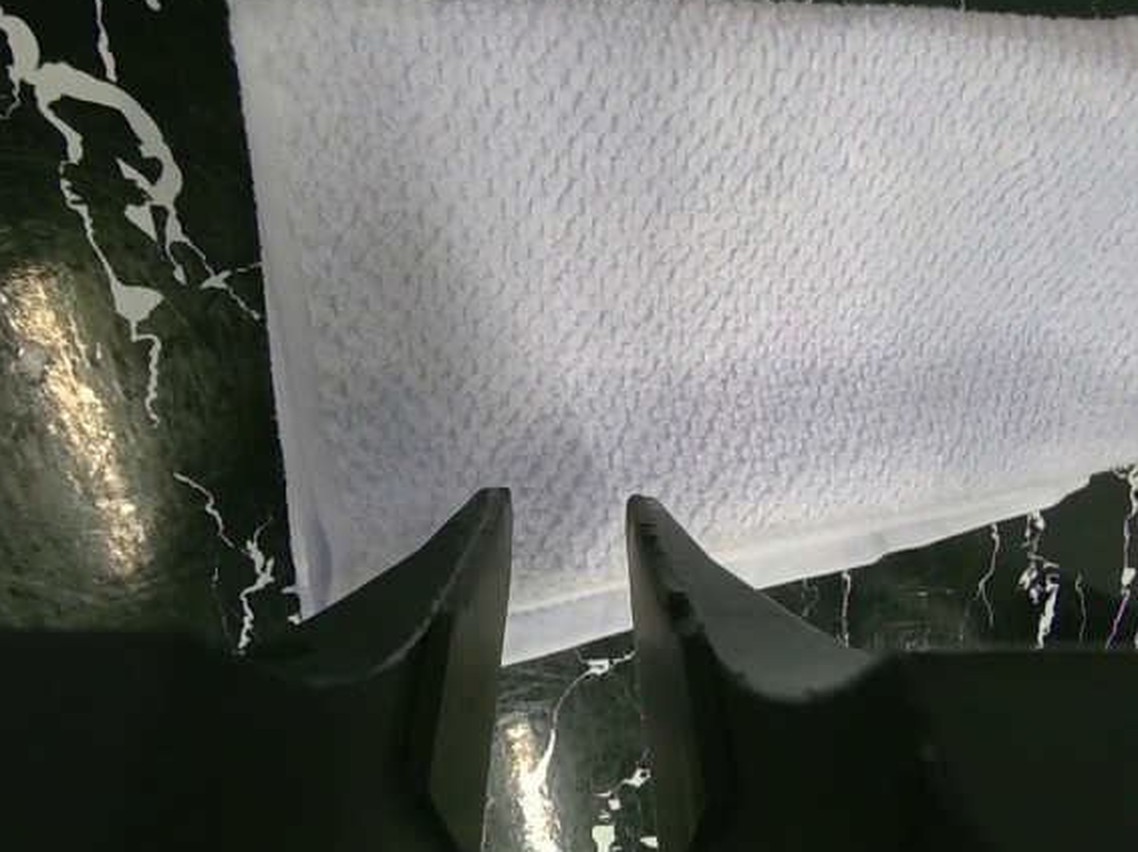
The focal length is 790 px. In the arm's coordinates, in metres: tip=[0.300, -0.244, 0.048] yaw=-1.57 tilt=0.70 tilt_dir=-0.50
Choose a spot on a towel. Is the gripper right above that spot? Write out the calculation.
Towel: at (838, 280)
Spot straight below the gripper: (542, 489)
Gap right in the image ≈ 0.071 m
Gap up in the image ≈ 0.041 m
Image right, in the arm's axes = (cos(yaw), sin(yaw)) = (cos(-1.57), sin(-1.57)) = (0.001, -1.000)
Image up, in the arm's axes = (-sin(yaw), cos(yaw)) = (1.000, 0.001)
Move = gap right * image right + gap up * image up = 0.071 * (0.001, -1.000) + 0.041 * (1.000, 0.001) = (0.041, -0.071) m
Target = tip + move = (0.300, -0.244) + (0.041, -0.071) = (0.341, -0.315) m
Distance to move = sqrt(0.041^2 + (-0.071)^2) = 0.082 m
Lined up (within 0.02 m)? 0.082 >= 0.02, so no
